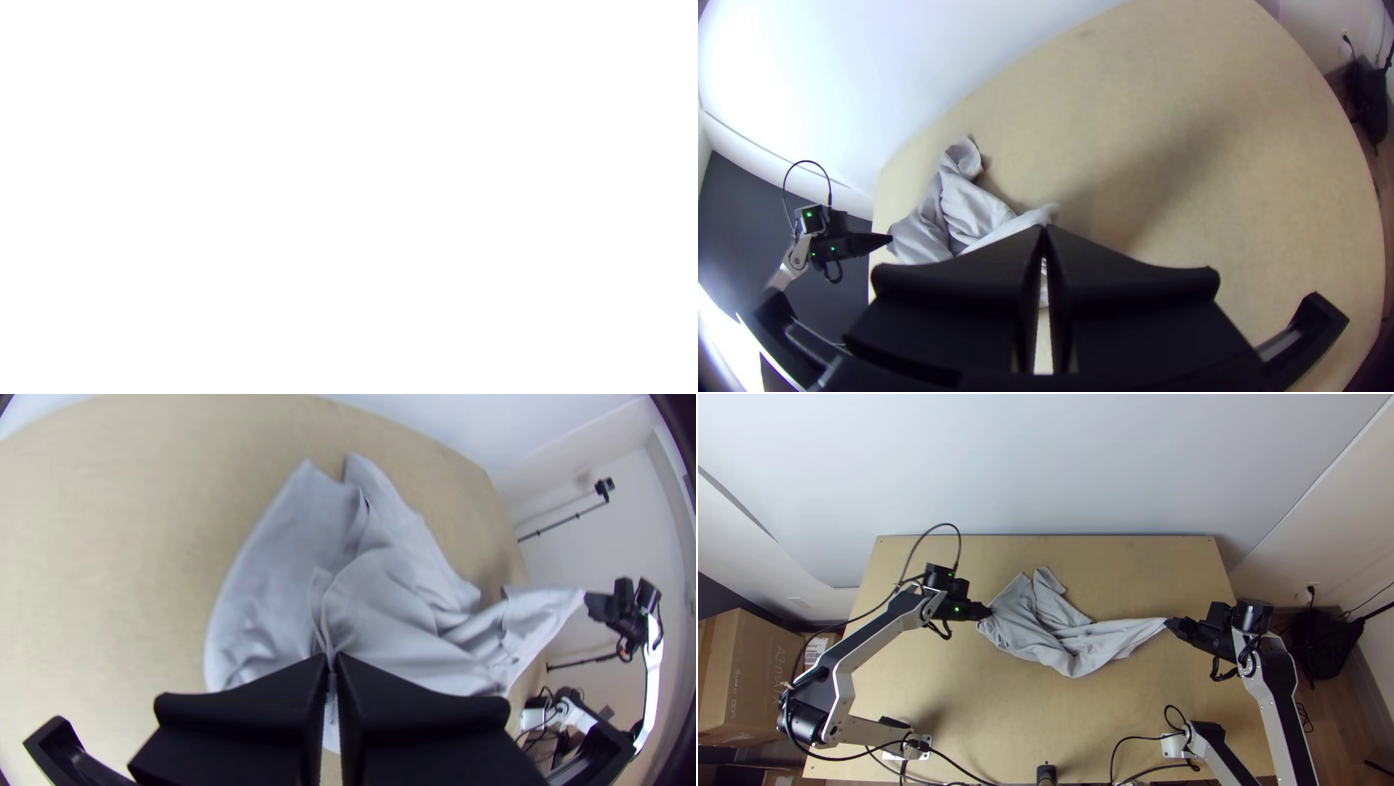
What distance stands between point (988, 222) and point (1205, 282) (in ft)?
1.196

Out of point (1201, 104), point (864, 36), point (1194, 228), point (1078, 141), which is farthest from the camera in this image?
point (864, 36)

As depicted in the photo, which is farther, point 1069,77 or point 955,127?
point 955,127

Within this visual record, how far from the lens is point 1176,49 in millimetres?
290

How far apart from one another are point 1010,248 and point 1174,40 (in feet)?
1.197

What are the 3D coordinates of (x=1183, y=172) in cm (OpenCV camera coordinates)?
(15.0, 0.6, 24.0)

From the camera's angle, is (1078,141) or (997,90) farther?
(997,90)

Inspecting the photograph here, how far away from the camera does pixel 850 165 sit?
835 mm

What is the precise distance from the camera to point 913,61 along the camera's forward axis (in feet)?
1.616

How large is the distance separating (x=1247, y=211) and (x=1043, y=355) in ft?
0.939

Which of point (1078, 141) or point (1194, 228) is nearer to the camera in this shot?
point (1194, 228)

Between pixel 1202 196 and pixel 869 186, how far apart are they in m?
1.301

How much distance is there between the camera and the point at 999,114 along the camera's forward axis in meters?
0.470

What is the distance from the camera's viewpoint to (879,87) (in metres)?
0.535

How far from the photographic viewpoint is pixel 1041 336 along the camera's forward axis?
0.256 meters

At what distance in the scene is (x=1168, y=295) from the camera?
3.7cm

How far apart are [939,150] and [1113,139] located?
17.30 inches

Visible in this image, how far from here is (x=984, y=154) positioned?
1.493ft

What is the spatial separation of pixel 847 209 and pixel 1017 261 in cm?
185.3

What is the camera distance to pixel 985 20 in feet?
1.432

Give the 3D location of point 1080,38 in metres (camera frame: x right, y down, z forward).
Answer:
(0.067, -0.233, 0.414)

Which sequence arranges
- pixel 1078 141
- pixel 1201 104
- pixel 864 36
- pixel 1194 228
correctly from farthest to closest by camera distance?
pixel 864 36 → pixel 1078 141 → pixel 1201 104 → pixel 1194 228

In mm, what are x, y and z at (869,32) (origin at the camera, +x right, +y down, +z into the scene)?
(-388, -295, 390)
